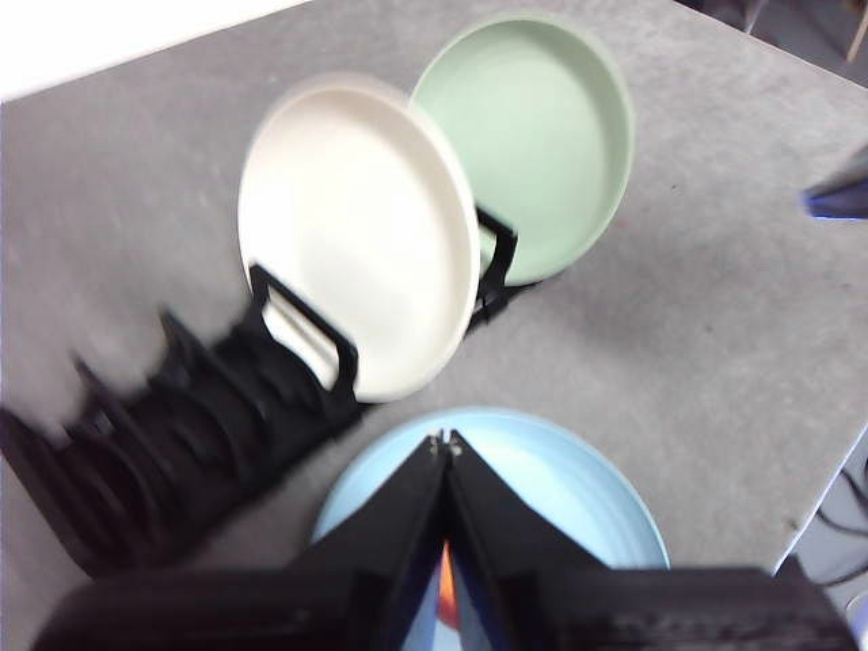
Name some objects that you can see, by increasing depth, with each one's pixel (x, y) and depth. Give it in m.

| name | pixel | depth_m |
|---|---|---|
| black dish rack | [140, 479] | 0.361 |
| light blue plate | [559, 475] | 0.404 |
| white plate | [351, 197] | 0.413 |
| green plate | [539, 120] | 0.480 |

